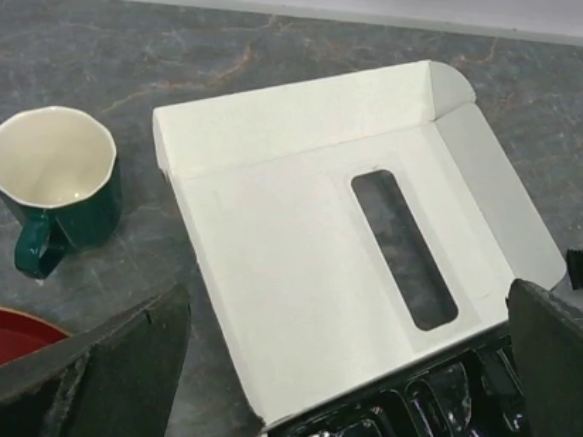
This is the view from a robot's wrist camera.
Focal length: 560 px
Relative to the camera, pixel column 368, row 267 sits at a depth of 466 mm.
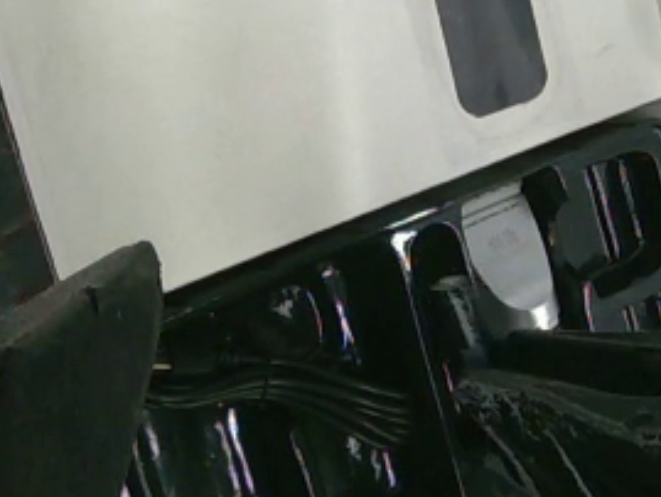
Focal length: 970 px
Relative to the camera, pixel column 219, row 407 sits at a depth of 316 mm.
